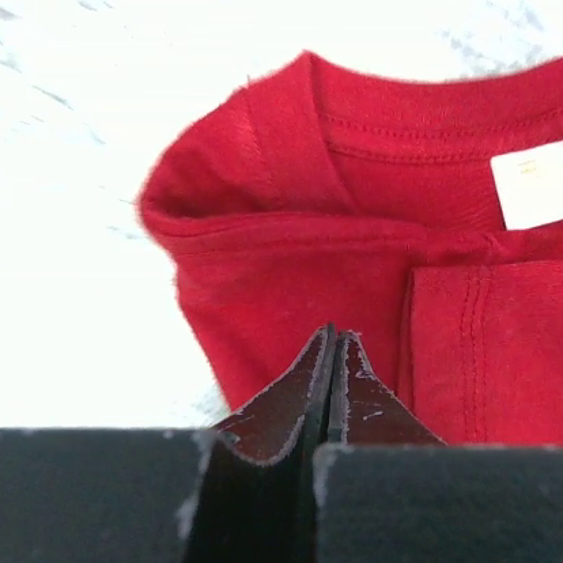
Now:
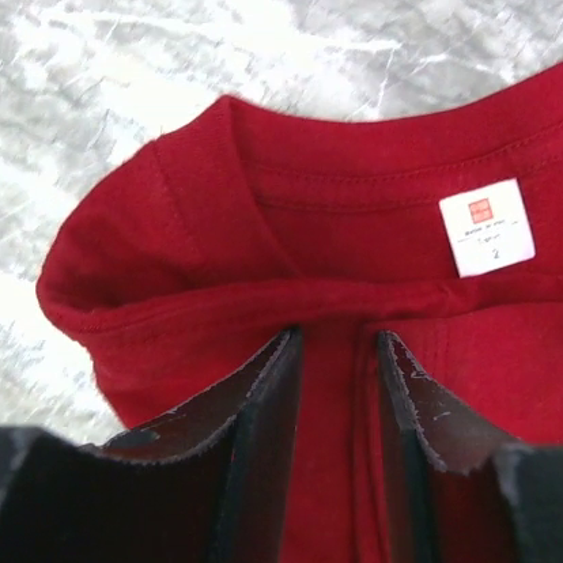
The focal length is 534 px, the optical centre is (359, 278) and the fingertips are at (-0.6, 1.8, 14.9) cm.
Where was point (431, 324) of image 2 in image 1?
[475, 270]
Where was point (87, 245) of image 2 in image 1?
[182, 170]
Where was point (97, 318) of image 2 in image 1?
[184, 226]
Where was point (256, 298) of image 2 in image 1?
[323, 230]
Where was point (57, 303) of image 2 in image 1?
[153, 211]
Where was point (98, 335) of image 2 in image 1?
[184, 239]
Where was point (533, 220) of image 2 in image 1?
out of view
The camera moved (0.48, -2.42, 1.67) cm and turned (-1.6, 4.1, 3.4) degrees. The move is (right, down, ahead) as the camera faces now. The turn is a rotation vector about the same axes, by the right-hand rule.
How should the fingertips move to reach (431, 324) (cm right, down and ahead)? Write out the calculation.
Same point in image 1: (475, 270)
Lens distortion: small
Corrected for the turn = (475, 270) rotated by (1.6, -4.1, -3.4) degrees = (435, 250)
Shift in y = 250 - 324 = -74 px
Pixels from centre = 250 - 278 = -28 px
Depth = (focal length * move down - pixels from centre * move ahead) / shift = (534 * (-2.42) - (-28) * 1.67) / (-74) = (-1292.28 - (-46.76)) / (-74) = -1245.52 / (-74) = 16.8 cm
Right of the camera = (x - centre x) * depth / focal length = (431 - 359) * 16.8 / 534 = 2.3 cm
Down from the camera = (y - centre y) * depth / focal length = (324 - 278) * 16.8 / 534 = 1.4 cm
Offset = (right, down, depth) - fingertips = (2.3, 1.4, 16.8) - (-0.6, 1.8, 14.9) = (2.9, -0.4, 1.9) cm
Between the fingers? maybe
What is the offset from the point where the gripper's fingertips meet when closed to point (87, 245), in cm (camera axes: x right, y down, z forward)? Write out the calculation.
Same point in image 1: (182, 170)
Lens distortion: small
Corrected for the turn = (182, 170) rotated by (1.6, -4.1, -3.4) degrees = (130, 163)
Shift in y = 163 - 245 = -82 px
Pixels from centre = 163 - 278 = -115 px
Depth = (focal length * move down - pixels from centre * move ahead) / shift = (534 * (-2.42) - (-115) * 1.67) / (-82) = (-1292.28 - (-192.05)) / (-82) = -1100.23 / (-82) = 13.4 cm
Right of the camera = (x - centre x) * depth / focal length = (87 - 359) * 13.4 / 534 = -6.8 cm
Down from the camera = (y - centre y) * depth / focal length = (245 - 278) * 13.4 / 534 = -0.8 cm
Offset = (right, down, depth) - fingertips = (-6.8, -0.8, 13.4) - (-0.6, 1.8, 14.9) = (-6.2, -2.6, -1.5) cm
Between the fingers? no
